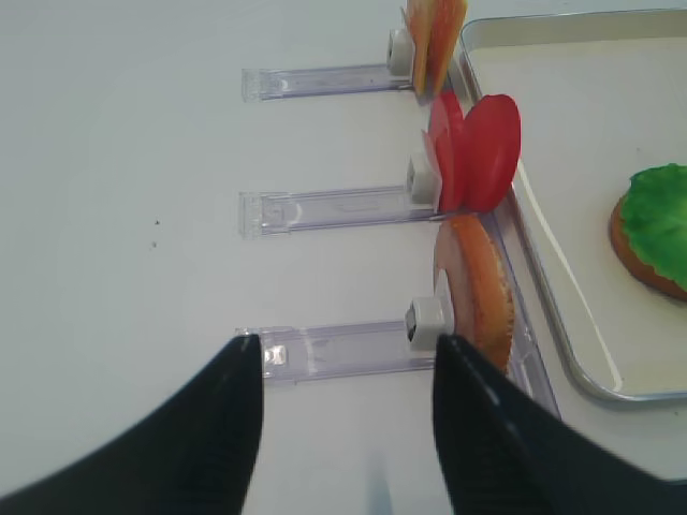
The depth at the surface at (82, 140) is 44.1 cm.
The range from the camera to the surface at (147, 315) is 34.6 cm.
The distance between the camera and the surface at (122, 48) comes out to 51.4 cm.
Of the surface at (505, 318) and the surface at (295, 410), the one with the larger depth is the surface at (295, 410).
